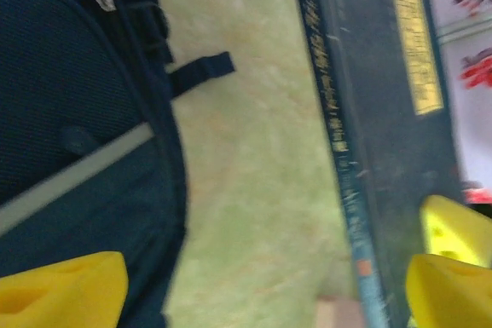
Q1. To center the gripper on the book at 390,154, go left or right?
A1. right

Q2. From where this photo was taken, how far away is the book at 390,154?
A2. approximately 144mm

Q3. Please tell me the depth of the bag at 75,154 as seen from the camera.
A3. approximately 175mm

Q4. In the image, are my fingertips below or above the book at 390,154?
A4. below

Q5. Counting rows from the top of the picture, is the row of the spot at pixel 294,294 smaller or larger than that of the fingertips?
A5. larger

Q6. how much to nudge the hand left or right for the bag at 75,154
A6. 100mm left

